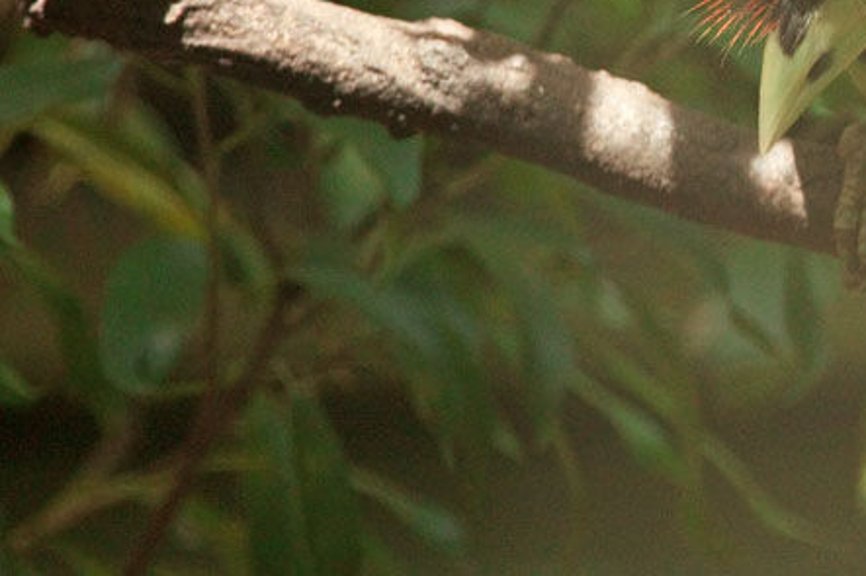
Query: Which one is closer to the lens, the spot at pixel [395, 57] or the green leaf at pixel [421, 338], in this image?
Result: the spot at pixel [395, 57]
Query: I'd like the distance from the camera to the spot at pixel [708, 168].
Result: The depth is 410mm.
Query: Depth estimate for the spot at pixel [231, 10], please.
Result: Close to 380mm.
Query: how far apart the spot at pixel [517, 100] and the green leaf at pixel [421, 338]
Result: 101mm or so.
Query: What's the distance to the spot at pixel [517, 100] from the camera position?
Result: 399mm or so.
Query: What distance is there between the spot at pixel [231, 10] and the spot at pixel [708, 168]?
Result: roughly 84mm
